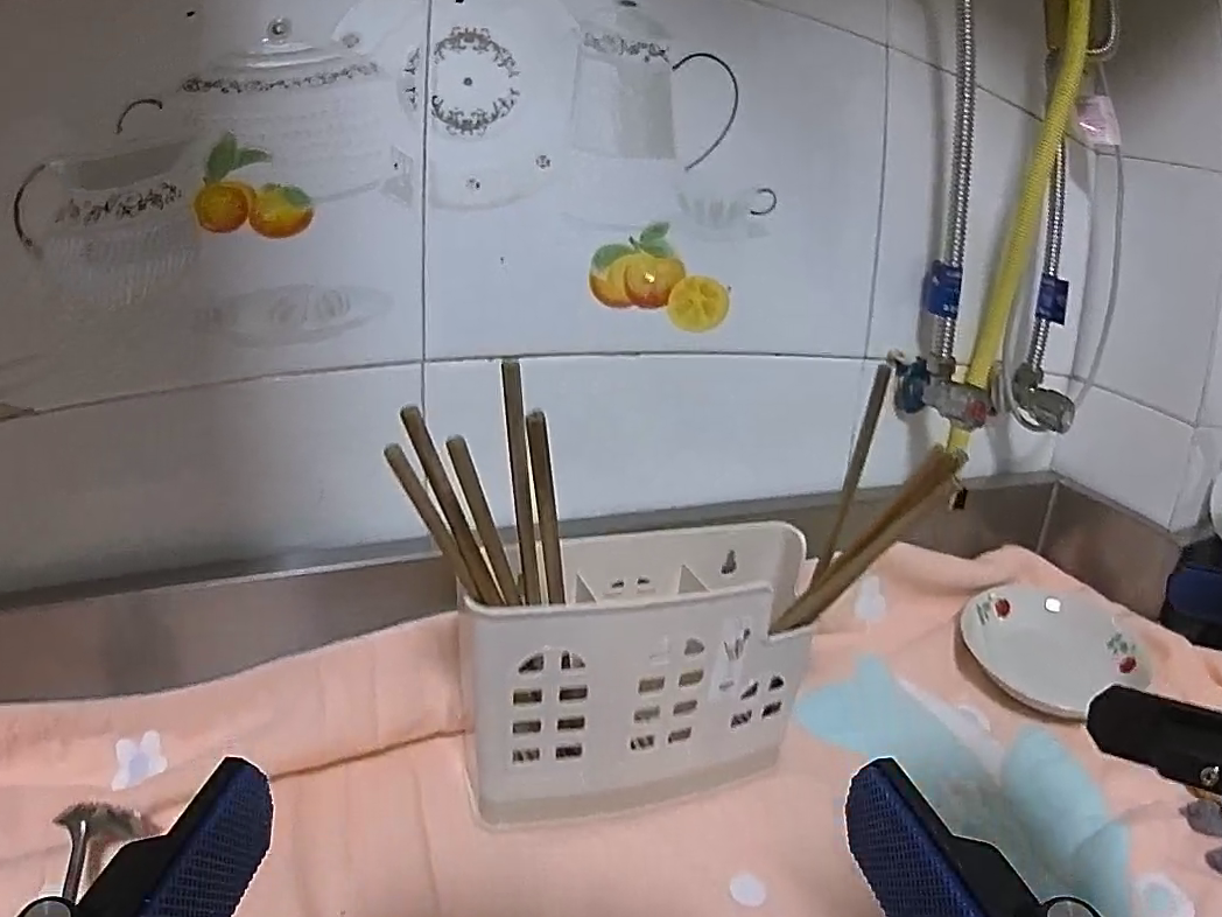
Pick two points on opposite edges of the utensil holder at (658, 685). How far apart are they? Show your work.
Actual size ≈ 15.0 cm
Edges: (625, 535), (654, 802)
Apparent size = √((654 − 625)² + (802 − 535)²) = 269 px
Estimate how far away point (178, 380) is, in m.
0.345
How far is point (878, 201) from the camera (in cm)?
44.0
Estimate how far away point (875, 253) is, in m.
0.460
